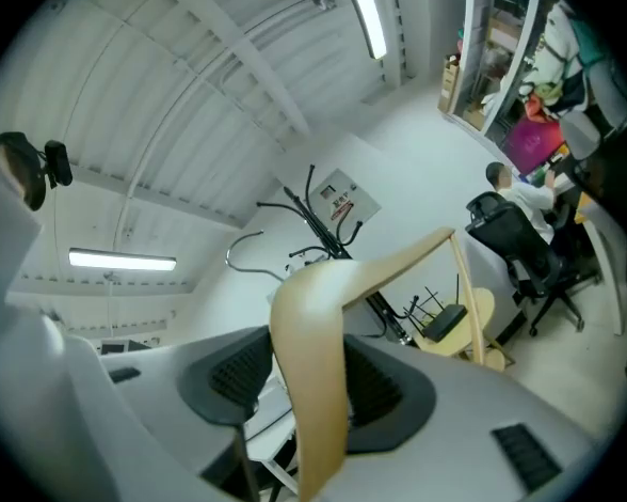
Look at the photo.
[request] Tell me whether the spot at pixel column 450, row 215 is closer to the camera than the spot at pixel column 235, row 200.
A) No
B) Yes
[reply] B)
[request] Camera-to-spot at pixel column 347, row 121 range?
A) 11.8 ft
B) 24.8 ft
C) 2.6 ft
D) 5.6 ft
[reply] D)
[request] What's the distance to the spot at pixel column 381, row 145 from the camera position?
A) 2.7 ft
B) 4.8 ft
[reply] B)
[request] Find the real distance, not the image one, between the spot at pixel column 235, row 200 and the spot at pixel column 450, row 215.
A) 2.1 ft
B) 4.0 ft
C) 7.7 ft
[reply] C)
